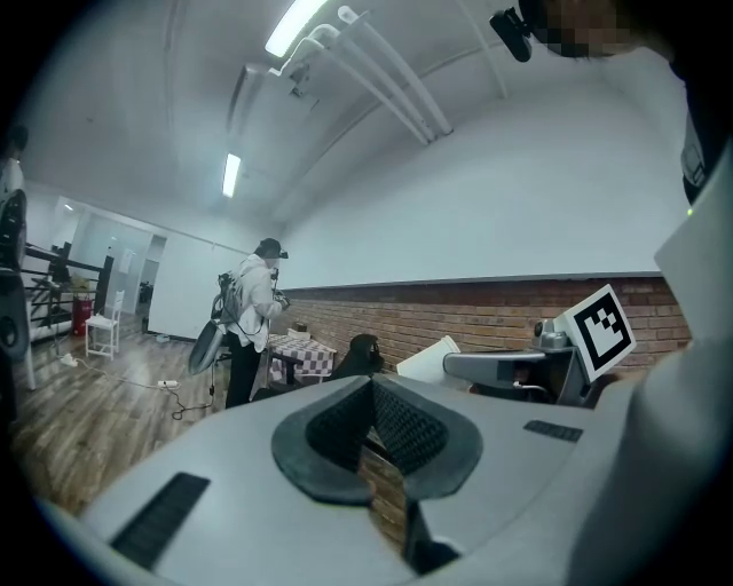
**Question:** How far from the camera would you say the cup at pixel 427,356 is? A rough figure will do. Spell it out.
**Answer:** Twenty centimetres.

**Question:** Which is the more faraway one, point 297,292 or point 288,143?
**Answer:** Point 297,292.

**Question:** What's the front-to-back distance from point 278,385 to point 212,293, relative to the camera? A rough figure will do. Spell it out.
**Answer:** Two hundred fifteen centimetres.

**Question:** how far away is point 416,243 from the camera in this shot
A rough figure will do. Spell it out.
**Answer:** One hundred twenty centimetres.

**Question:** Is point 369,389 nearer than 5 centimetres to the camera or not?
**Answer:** No.

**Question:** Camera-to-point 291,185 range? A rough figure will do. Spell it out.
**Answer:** Two hundred sixty-two centimetres.

